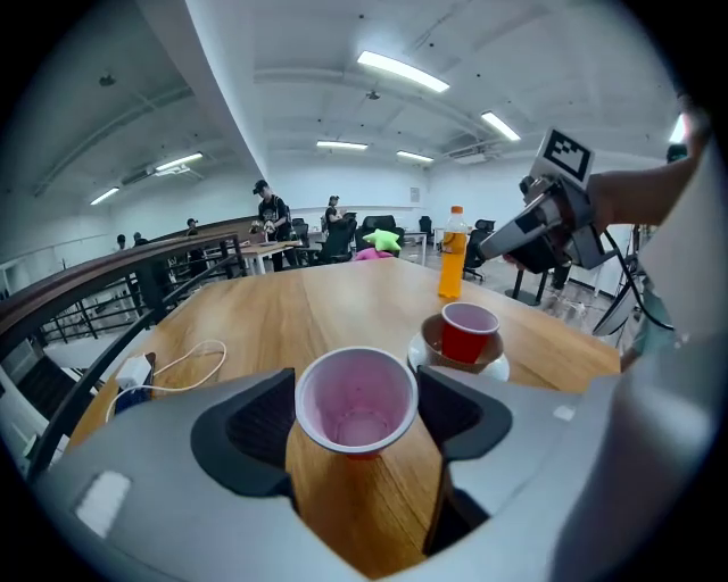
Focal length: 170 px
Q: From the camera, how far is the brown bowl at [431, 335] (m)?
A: 0.26
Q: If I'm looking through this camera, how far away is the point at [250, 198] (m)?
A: 4.37
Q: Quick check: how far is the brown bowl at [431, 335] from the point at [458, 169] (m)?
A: 6.94
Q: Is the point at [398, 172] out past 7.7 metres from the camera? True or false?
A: false
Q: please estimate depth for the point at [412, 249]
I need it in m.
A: 5.64
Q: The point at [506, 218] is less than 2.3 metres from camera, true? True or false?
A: false
